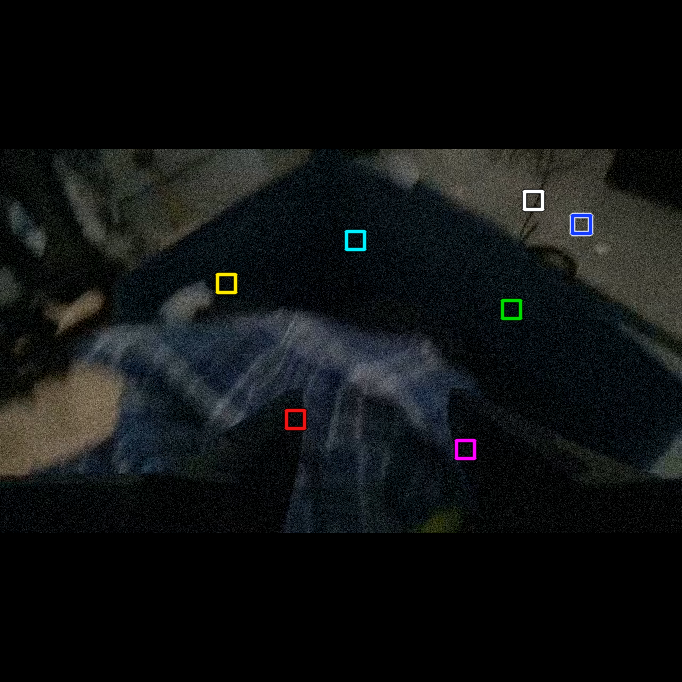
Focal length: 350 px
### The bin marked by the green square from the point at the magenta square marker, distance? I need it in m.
About 0.224m.

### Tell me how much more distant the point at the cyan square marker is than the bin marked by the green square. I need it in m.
The point at the cyan square marker sits 0.151m further back.

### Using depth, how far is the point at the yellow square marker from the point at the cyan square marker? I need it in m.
Close to 0.166m.

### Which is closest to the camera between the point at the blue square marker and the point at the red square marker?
The point at the red square marker sits closer.

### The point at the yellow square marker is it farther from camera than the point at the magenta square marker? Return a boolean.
true

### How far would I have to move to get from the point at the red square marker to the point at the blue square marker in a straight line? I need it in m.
roughly 1.952m

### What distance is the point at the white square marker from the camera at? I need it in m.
It's about 1.706m away.

